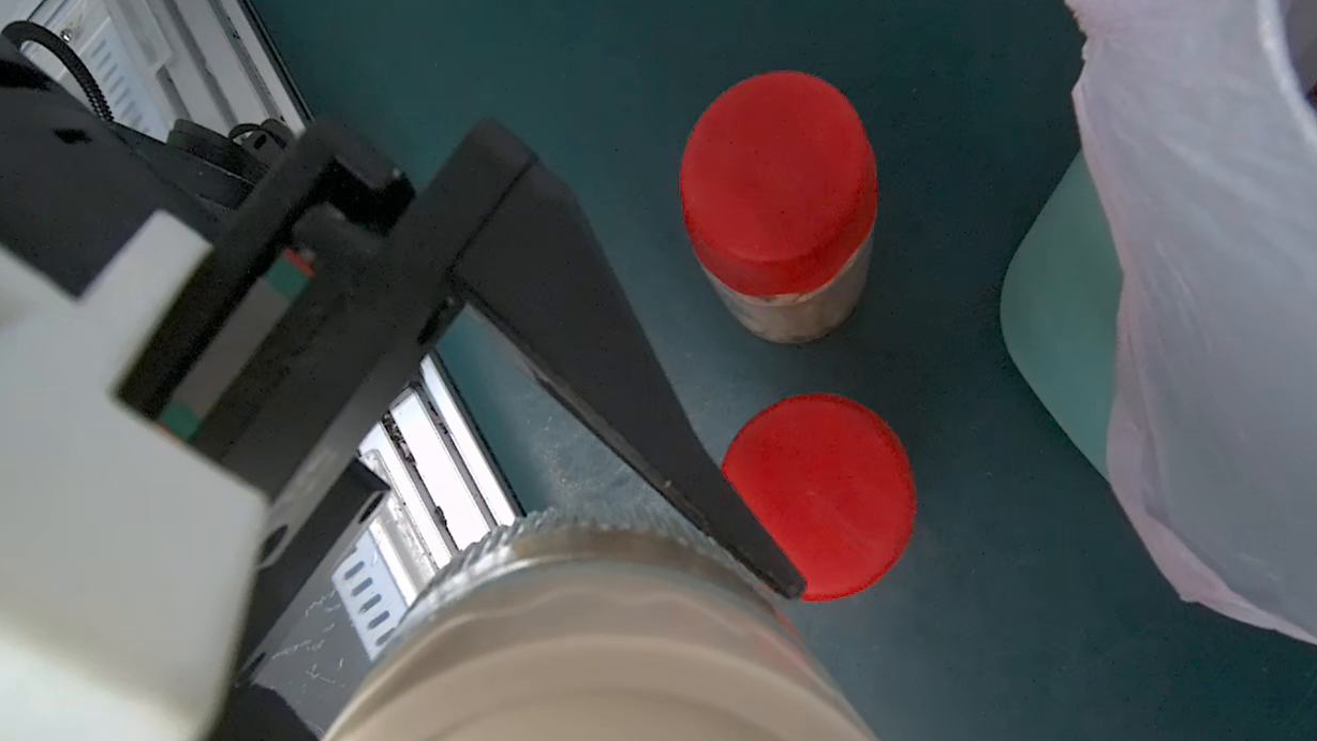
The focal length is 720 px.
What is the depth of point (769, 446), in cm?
25.5
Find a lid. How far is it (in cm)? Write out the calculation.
Location: (775, 165)
Opposite edges: (681, 194), (875, 172)
Apparent size = √((875 − 681)² + (194 − 172)²) = 195 px
Actual size ≈ 6.7 cm
Distance from the camera = focal length × actual size / apparent size = 720 × 6.7 / 195 = 24.7 cm
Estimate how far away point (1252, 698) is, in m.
0.316
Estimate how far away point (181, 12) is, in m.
0.492
